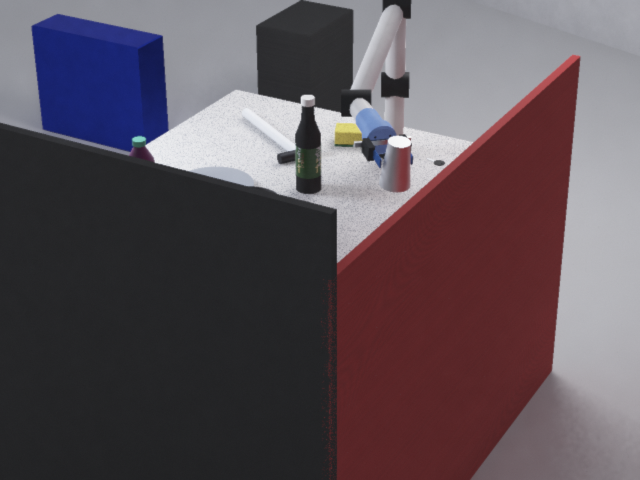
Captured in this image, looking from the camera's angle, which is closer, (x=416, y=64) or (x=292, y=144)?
(x=292, y=144)

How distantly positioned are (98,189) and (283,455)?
23.54 inches

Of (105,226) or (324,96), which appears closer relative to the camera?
(105,226)

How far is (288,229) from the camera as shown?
231.9 centimetres

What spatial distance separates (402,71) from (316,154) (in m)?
0.31

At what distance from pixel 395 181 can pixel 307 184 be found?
381 millimetres

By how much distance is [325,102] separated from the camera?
480.6cm

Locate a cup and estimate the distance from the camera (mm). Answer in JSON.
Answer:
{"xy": [397, 165], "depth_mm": 2848}

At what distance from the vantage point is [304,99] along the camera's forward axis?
311.3 cm

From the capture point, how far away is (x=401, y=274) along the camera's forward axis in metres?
2.58

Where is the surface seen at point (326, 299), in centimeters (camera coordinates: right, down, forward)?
(1.1, 10.1, 234.3)

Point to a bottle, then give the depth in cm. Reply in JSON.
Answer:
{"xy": [308, 149], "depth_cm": 315.4}

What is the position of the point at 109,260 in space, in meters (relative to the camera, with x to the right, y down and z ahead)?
(-0.393, 0.038, 2.572)

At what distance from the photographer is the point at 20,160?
2578 mm

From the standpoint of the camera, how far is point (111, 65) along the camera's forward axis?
4728 millimetres

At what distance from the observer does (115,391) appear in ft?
8.94

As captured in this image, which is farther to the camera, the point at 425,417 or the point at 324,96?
the point at 324,96

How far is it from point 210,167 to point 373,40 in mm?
496

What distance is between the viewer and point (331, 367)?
94.65 inches
